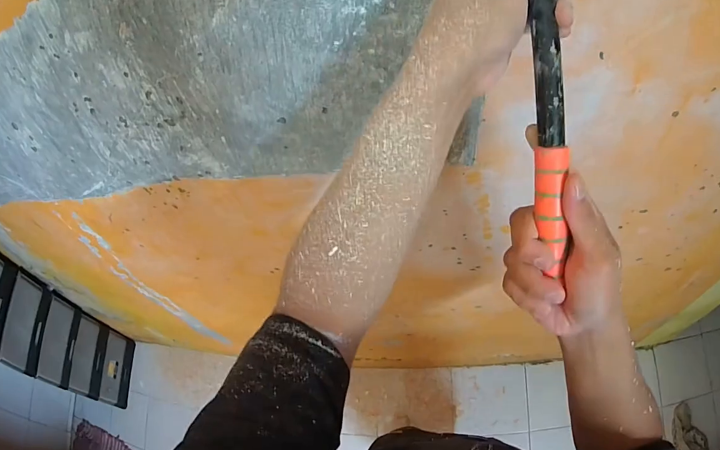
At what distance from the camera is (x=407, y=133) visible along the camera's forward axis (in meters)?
0.235

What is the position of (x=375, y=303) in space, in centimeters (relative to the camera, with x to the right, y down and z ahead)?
(1.2, 6.5, 31.4)

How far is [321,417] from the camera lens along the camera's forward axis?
0.865ft

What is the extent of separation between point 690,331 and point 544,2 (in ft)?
6.023

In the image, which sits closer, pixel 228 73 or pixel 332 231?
pixel 332 231

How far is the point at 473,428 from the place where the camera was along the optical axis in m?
1.322

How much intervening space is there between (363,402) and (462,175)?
50.88 inches

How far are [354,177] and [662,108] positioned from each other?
36.7cm

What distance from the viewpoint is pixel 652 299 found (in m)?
0.819

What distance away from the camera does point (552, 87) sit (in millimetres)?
206

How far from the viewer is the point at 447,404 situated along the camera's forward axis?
4.614ft

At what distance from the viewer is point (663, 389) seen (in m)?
1.149

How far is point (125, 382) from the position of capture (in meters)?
1.702

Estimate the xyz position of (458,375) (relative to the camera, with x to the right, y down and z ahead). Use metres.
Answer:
(0.387, 0.630, 1.472)

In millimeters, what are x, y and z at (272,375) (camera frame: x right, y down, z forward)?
(-68, 111, 267)

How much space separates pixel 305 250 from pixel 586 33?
0.314m

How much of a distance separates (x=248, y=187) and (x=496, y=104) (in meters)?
0.355

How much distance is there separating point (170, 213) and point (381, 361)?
1.106m

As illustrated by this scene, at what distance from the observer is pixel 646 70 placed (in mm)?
288
